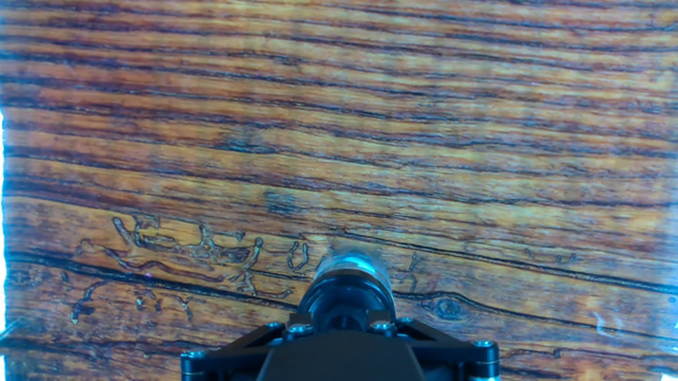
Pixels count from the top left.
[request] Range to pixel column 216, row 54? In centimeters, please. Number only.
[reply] 41.6
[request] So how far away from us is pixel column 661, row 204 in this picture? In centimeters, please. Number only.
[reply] 40.9
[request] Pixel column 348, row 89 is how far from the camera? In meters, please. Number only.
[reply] 0.413
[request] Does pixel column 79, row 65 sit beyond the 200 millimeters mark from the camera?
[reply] yes
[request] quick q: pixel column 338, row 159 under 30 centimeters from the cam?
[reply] no
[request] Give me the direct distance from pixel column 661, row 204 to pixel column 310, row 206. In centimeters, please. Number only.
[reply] 30.0
